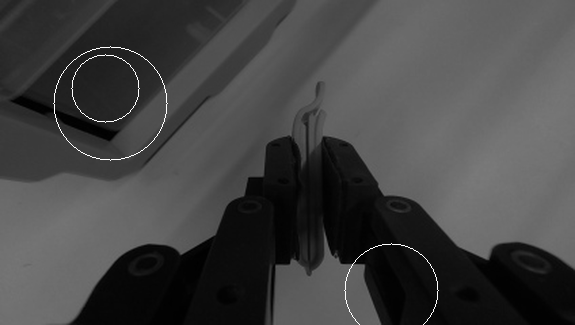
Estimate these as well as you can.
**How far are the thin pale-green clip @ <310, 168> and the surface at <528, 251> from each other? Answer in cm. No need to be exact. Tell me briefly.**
6 cm

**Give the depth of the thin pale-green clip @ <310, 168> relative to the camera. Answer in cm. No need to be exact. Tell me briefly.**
10 cm.

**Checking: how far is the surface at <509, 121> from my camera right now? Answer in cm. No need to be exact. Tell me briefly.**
Roughly 17 cm.

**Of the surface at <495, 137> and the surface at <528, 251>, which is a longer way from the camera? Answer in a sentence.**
The surface at <495, 137> is deeper.

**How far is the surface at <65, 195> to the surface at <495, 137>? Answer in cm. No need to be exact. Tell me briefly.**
Estimated: 26 cm.

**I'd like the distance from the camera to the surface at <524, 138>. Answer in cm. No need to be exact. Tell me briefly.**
Maybe 17 cm.

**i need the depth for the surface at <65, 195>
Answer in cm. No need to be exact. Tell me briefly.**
Close to 18 cm.

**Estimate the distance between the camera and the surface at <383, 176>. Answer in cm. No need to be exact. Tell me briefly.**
Roughly 17 cm.

